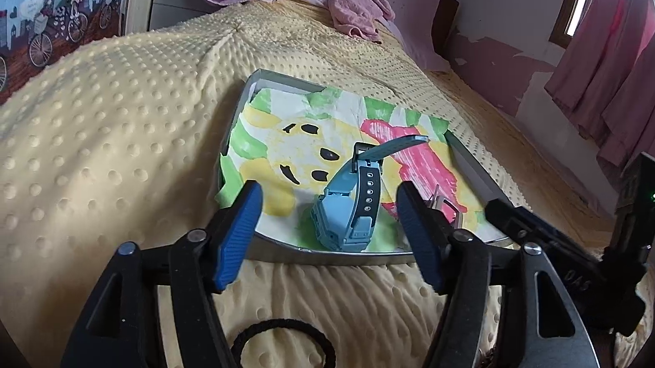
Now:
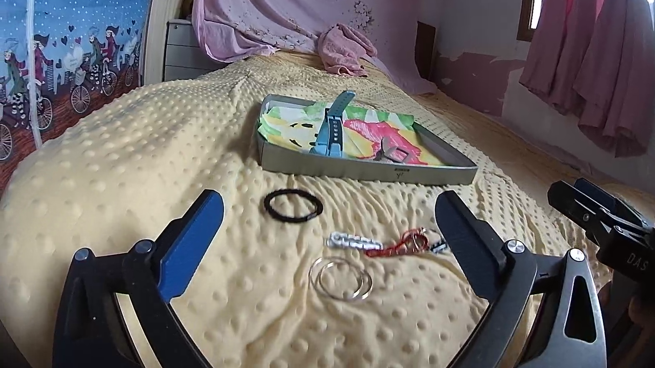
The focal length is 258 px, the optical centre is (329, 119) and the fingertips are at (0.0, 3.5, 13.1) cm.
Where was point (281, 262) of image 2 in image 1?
out of view
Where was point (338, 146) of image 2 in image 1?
[369, 221]
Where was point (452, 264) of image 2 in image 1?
out of view
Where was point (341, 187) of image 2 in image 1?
[364, 296]
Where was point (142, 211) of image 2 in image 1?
out of view
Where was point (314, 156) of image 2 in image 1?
[325, 249]
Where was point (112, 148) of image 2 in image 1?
out of view
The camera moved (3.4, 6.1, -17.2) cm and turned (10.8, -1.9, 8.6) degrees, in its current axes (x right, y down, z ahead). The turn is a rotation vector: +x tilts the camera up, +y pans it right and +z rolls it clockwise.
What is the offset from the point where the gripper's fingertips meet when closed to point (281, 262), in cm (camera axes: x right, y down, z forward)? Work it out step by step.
In image 1: out of view, so can't triangulate
Depth ≈ 17.4 cm
Right of the camera ≈ -3.7 cm
Down from the camera ≈ 11.0 cm
Offset = (right, down, depth) - fingertips = (-3.7, 11.0, 17.4) - (0.0, 3.5, 13.1) = (-3.7, 7.5, 4.3) cm
Would the fingertips close on that exact spot? no
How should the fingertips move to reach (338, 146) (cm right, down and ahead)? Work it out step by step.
In image 1: (369, 221)
Lens distortion: small
Corrected for the turn = (369, 221) rotated by (-10.8, 1.9, -8.6) degrees = (403, 274)
Shift in y = 274 - 146 = 128 px
Pixels from centre = 274 - 119 = 155 px
Depth = (focal length · move down - pixels from centre · move ahead) / shift = (258 · 6.1 - 155 · (-17.2)) / 128 = (1573.8 - (-2666)) / 128 = 4239.8 / 128 = 33.1 cm
Right of the camera = (x - centre x) · depth / focal length = (338 - 329) · 33.1 / 258 = 1.2 cm
Down from the camera = (y - centre y) · depth / focal length = (146 - 119) · 33.1 / 258 = 3.5 cm
Offset = (right, down, depth) - fingertips = (1.2, 3.5, 33.1) - (0.0, 3.5, 13.1) = (1.2, 0.0, 20.0) cm
Would the fingertips close on that exact spot? no
